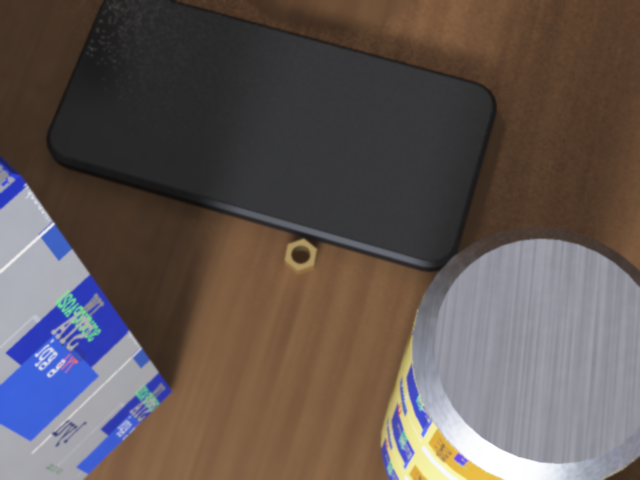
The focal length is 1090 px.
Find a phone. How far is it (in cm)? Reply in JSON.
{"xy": [276, 129], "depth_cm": 36.6}
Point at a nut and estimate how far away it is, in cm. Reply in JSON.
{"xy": [296, 248], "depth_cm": 35.8}
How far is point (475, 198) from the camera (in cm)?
36.7
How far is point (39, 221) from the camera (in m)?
0.190
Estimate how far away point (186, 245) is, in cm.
36.2
